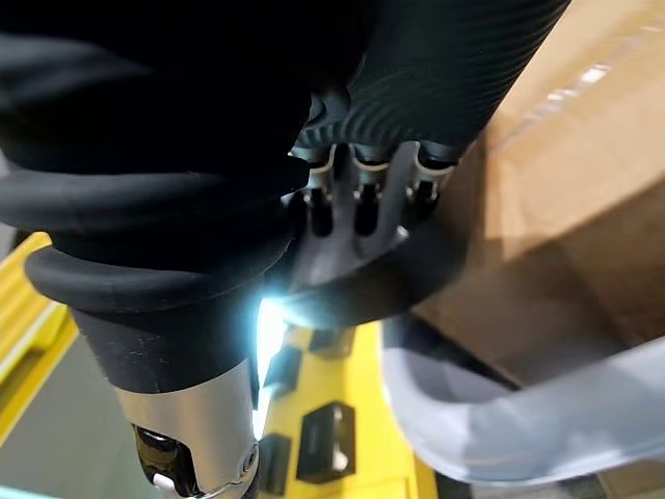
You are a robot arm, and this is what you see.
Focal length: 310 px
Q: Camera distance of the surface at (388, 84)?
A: Around 71 millimeters
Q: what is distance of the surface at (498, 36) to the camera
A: Around 58 millimeters
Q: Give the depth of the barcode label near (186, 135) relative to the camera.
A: Not in view
